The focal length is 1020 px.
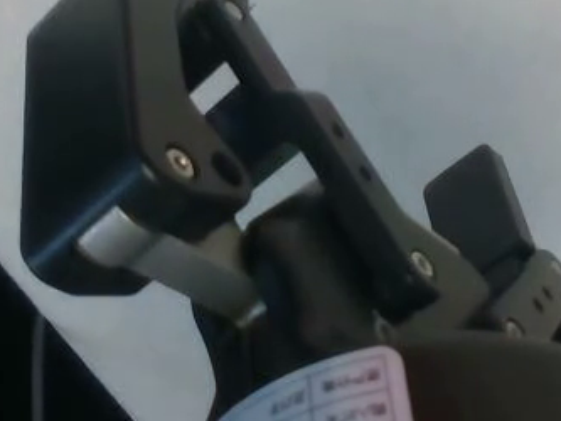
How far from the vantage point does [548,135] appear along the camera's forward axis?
0.433 metres

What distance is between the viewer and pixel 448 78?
16.73 inches

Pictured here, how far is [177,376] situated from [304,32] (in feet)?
0.905

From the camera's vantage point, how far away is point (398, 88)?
43.4 cm

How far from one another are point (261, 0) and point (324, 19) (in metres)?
0.027

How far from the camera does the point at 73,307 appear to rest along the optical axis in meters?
0.601

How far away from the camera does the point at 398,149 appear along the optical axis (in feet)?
1.499

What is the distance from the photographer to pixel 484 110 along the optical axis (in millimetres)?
432

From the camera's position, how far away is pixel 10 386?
79.6cm

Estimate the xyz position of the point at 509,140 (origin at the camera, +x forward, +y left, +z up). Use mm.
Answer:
(440, -96, 30)

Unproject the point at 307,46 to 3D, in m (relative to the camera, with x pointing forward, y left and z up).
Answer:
(0.430, -0.011, 0.069)

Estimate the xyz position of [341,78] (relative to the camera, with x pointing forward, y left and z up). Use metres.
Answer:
(0.438, -0.026, 0.056)

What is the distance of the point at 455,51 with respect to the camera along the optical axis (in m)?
0.415

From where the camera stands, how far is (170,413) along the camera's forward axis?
0.657 metres
